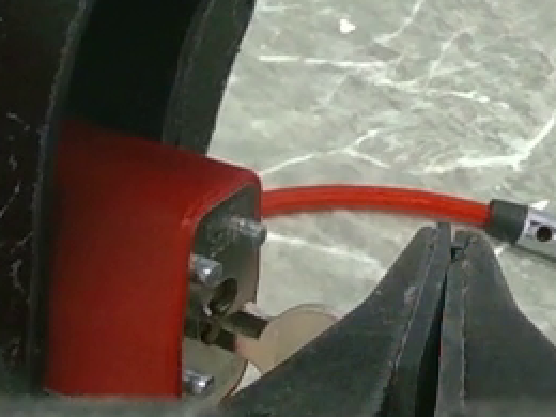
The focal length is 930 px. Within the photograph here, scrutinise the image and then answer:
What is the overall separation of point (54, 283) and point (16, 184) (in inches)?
0.69

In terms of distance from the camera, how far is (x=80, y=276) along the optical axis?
0.376ft

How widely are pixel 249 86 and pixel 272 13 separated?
66mm

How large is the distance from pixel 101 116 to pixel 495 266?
0.055 metres

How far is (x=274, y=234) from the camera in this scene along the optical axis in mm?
532

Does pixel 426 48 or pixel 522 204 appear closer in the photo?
pixel 522 204

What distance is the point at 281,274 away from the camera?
20.45 inches

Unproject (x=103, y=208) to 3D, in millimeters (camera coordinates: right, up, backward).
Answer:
(-19, 0, -112)

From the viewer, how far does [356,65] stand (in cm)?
61.2

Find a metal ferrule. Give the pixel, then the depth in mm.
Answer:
(546, 236), 544 mm

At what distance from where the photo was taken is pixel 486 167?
0.584 meters

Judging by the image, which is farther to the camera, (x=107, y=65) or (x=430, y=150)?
(x=430, y=150)

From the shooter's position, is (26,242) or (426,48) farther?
(426,48)

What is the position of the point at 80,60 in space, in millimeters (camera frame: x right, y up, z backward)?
(-25, 19, -127)

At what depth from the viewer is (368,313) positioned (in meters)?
0.105

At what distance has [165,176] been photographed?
0.371 feet

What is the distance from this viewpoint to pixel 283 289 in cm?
51.4

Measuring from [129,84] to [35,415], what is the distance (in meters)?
0.092

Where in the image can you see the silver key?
(283, 332)
